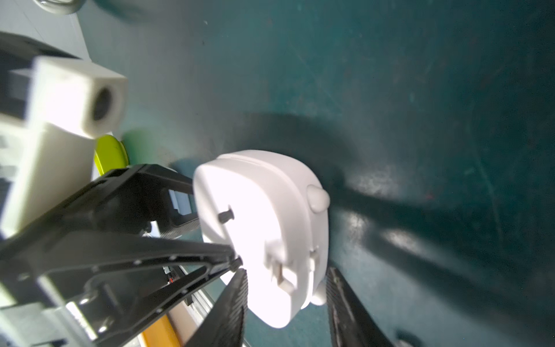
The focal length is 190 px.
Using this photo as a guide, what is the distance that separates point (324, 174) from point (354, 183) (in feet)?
0.056

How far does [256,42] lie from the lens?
12.0 cm

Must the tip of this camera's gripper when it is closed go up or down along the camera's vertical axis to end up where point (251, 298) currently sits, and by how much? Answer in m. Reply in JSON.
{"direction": "down", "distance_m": 0.025}

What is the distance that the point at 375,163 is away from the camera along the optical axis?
0.091 metres

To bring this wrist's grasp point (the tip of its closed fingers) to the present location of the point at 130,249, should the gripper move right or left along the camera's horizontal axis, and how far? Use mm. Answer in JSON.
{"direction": "left", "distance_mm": 81}

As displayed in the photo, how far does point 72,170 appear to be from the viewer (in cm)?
12.1

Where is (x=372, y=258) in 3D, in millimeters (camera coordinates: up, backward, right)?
(-44, -104, 49)

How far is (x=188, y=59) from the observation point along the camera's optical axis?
0.176 meters

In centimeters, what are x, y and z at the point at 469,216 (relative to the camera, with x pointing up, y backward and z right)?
(-1.6, -7.3, 7.1)

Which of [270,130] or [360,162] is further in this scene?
[270,130]

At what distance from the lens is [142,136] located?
33.3cm

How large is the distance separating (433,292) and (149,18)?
31.8 cm

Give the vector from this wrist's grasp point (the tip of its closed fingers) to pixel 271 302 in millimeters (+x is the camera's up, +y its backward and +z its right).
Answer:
(-19, -15, -6)

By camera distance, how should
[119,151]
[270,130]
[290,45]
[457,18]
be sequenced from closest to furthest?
[457,18] < [290,45] < [270,130] < [119,151]

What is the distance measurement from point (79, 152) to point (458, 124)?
7.70 inches

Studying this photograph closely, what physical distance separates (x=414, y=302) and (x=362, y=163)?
0.068 m

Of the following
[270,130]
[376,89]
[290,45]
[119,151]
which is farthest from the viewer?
[119,151]

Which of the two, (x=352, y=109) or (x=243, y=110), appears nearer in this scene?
(x=352, y=109)

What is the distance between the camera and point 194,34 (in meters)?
0.161

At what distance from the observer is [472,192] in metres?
0.071

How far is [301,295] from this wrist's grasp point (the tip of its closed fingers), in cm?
2.1

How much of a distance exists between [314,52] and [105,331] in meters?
0.174

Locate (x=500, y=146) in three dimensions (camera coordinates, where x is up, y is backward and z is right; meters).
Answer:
(0.007, -0.064, 0.072)

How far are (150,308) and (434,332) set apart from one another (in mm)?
154

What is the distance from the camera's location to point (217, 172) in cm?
11.3

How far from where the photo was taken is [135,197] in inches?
6.08
